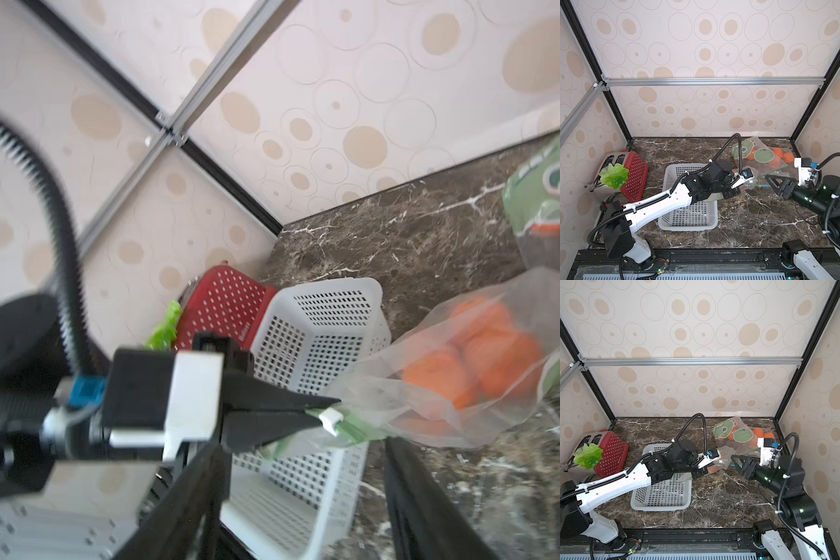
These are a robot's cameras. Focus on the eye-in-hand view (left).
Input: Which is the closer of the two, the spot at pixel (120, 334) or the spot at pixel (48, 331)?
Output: spot at pixel (48, 331)
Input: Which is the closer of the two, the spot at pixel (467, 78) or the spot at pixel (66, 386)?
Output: spot at pixel (66, 386)
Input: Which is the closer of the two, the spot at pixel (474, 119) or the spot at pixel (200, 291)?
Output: spot at pixel (474, 119)
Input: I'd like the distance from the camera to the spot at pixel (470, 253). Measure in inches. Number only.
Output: 18.8
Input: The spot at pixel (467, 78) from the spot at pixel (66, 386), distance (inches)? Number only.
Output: 26.3
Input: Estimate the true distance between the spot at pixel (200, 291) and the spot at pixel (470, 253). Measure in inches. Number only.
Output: 21.2
